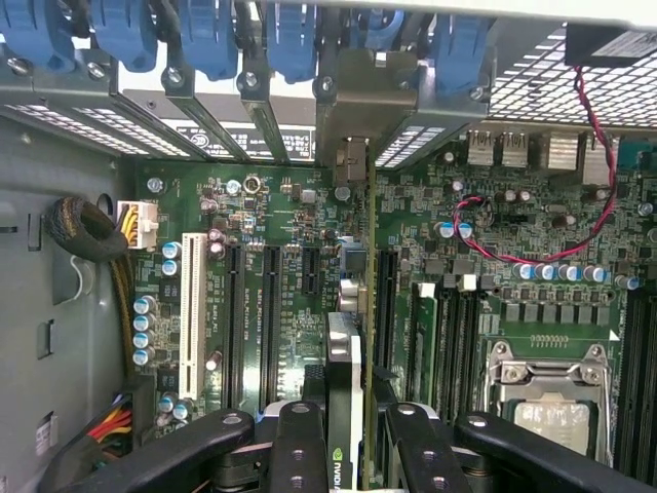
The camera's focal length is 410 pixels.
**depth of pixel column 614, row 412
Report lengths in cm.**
It's 22.9 cm away.

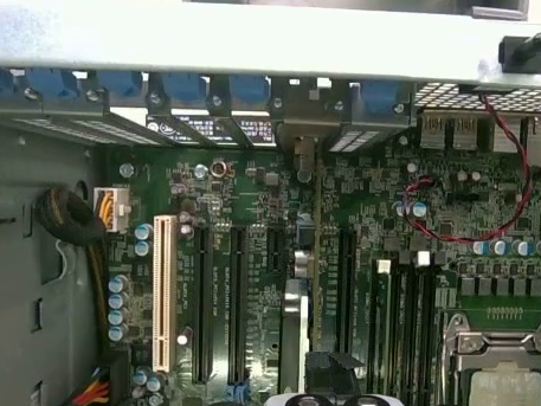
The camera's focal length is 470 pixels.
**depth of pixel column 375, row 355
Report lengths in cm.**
It's 26.4 cm away.

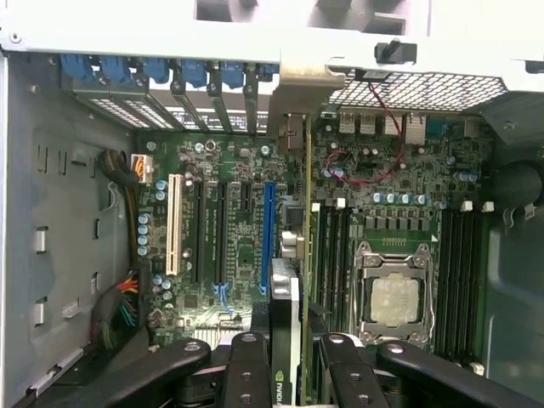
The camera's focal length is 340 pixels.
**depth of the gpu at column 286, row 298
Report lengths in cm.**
It's 12.8 cm away.

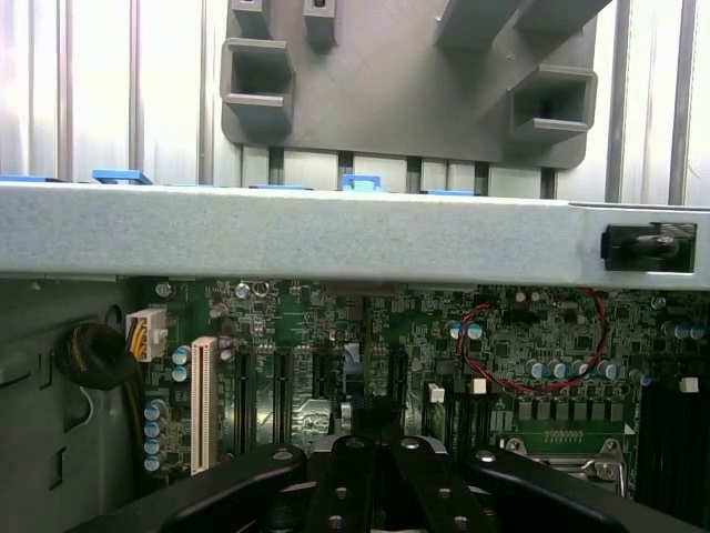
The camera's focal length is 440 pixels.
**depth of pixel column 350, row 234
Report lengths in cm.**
It's 8.3 cm away.

